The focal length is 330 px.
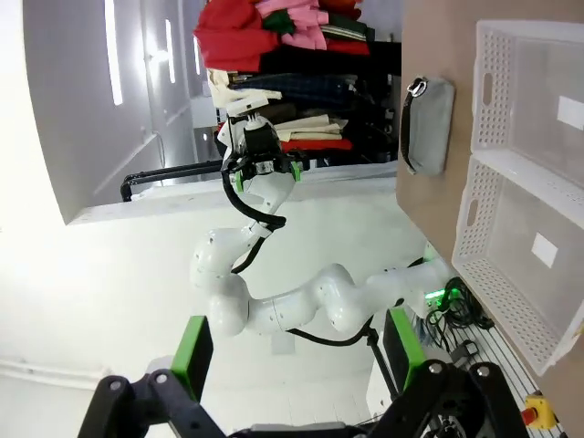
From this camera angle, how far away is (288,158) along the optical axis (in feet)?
1.905

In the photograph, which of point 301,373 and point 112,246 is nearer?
point 112,246

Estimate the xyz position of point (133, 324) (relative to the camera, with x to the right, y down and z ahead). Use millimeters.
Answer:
(-1216, 758, 2243)

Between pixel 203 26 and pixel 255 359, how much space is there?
2.330 meters

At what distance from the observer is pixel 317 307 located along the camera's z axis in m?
0.932

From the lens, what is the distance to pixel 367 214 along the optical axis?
195.1cm

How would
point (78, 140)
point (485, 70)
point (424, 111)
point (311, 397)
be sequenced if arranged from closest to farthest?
point (485, 70)
point (424, 111)
point (78, 140)
point (311, 397)

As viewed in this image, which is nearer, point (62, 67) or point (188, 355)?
point (188, 355)

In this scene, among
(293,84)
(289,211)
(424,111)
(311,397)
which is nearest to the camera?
(424,111)

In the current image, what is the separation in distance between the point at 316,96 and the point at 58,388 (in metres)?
3.910

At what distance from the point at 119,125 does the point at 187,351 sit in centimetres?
324.2

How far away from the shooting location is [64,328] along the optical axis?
2284mm

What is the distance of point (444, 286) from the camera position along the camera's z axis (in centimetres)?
91.0

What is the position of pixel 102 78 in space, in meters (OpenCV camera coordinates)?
(-1.651, -1.257, 2.339)

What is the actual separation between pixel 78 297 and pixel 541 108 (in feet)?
9.021

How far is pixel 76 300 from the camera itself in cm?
211.7

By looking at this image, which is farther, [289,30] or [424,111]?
[289,30]

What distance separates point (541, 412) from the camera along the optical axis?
443 millimetres

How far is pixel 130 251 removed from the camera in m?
1.918

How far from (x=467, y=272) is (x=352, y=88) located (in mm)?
1463

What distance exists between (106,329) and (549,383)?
2770mm

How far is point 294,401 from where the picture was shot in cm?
251.4

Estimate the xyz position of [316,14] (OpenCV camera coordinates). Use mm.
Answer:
(112, -1056, 1433)
